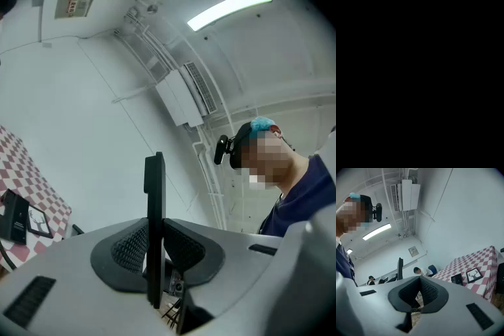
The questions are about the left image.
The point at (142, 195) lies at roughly 140.6 centimetres from the camera.
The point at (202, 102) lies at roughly 136.9 centimetres from the camera.
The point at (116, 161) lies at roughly 117.1 centimetres from the camera.
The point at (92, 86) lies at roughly 91.4 centimetres from the camera.
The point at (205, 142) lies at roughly 172.6 centimetres from the camera.
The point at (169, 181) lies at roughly 181.8 centimetres from the camera.
